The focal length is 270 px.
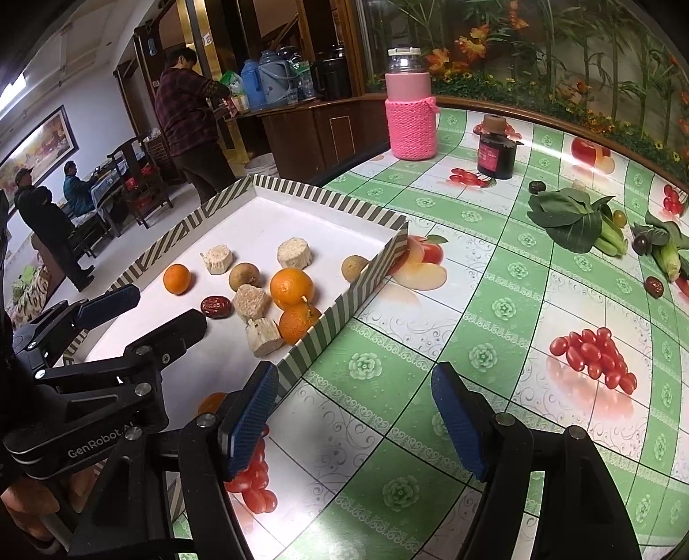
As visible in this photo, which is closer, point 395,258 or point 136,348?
point 136,348

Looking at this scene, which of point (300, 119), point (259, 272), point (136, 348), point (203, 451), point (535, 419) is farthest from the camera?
point (300, 119)

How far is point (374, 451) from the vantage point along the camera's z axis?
133 millimetres

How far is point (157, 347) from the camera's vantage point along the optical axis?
0.099 m

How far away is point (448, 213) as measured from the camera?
27.8cm

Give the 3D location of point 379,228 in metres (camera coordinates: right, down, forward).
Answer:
(0.031, -0.047, 0.245)

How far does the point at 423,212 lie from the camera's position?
0.287 m

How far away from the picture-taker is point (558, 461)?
0.157 ft

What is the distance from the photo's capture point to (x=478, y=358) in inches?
6.36

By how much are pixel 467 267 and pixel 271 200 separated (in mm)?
242

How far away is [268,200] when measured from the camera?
328 millimetres

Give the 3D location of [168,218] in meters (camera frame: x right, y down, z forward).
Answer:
(-1.833, -0.658, 2.356)

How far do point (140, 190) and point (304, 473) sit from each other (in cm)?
327.5

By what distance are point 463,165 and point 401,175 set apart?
0.106m

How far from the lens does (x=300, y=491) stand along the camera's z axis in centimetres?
12.0

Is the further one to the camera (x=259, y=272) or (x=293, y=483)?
(x=259, y=272)

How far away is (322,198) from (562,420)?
0.285 m
